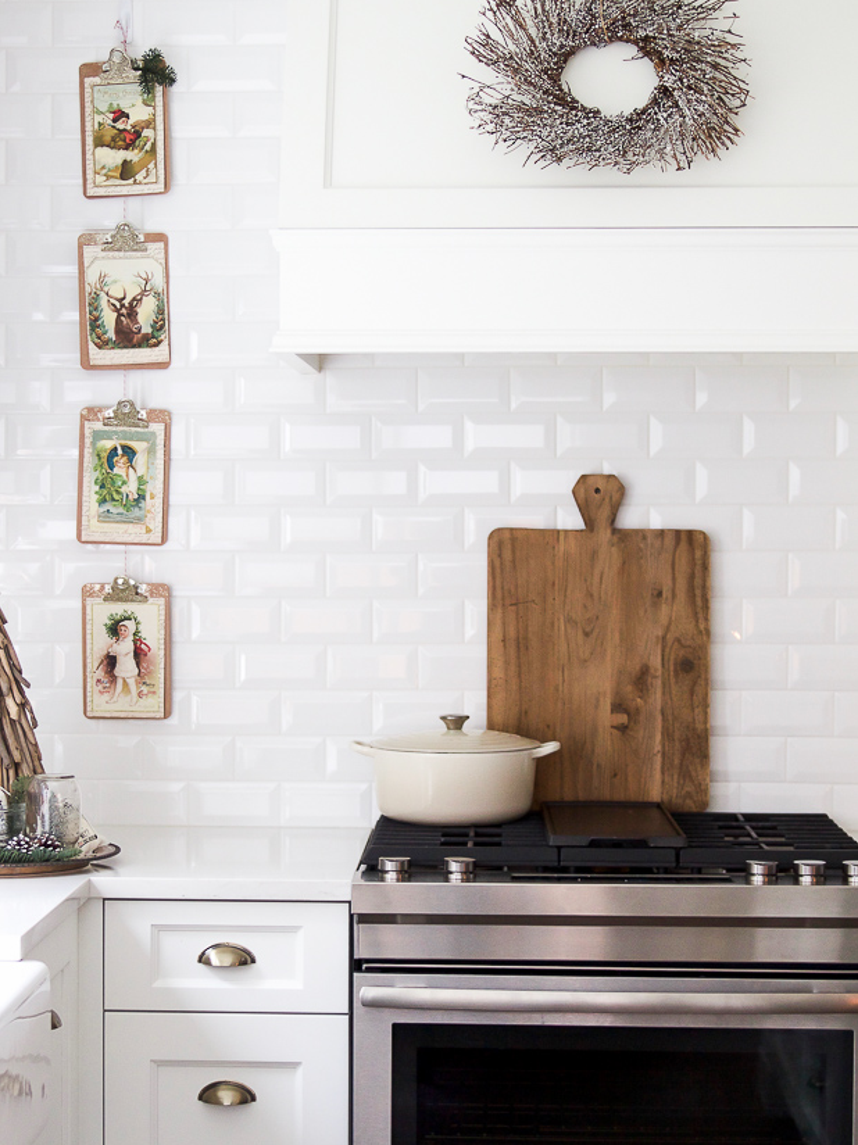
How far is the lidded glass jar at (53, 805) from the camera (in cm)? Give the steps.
Endpoints: (67, 774), (67, 846)
True size ≈ 11.5 cm
Size in pixels = 846 − 774 = 72 px
Focal length ≈ 1220 px
Distance = focal length × true size / size in pixels = 1220 × 11.5 / 72 = 194.9 cm
